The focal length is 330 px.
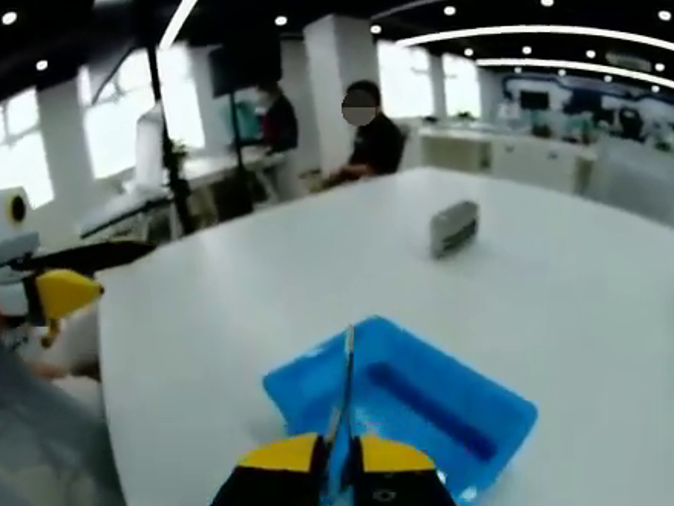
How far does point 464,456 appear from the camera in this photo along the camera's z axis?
0.632 ft

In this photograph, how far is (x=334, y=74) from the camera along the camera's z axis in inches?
139.54

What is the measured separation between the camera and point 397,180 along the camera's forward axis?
104.6cm

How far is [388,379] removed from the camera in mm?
275

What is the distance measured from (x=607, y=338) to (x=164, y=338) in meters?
0.55

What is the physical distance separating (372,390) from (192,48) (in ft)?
14.94

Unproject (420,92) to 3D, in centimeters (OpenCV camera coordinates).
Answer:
(147.3, -286.6, 513.8)

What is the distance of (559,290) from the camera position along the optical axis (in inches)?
14.72

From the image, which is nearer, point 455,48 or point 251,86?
point 251,86

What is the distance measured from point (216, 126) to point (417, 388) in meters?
4.33

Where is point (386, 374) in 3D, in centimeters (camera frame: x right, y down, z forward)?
(4.6, 11.1, 27.9)

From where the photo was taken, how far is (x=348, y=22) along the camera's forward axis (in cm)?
330.3

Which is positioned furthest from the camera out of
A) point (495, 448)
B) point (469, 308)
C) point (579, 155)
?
point (579, 155)

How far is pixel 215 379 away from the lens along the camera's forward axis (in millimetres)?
301

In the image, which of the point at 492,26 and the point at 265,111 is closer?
the point at 265,111

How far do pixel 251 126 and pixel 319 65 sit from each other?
2613 mm

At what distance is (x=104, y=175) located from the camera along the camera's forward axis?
312.8 cm

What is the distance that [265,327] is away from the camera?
1.244 ft

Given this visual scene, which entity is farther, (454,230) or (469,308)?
(454,230)

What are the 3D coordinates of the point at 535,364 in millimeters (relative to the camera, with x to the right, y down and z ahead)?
(199, 107, 266)

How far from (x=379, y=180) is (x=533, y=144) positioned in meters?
1.83

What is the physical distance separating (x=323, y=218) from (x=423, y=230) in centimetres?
23.6

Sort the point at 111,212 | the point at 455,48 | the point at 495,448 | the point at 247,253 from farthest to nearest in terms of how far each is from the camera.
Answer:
the point at 455,48 → the point at 111,212 → the point at 247,253 → the point at 495,448
